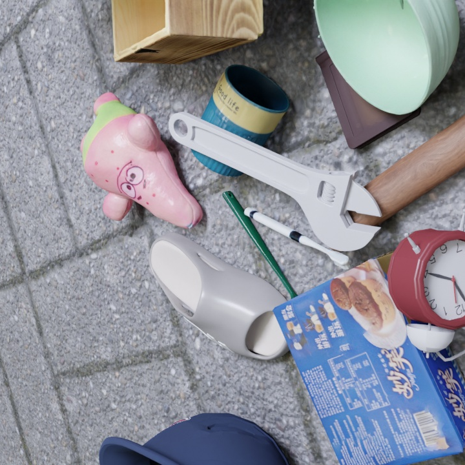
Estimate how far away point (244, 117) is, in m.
0.667
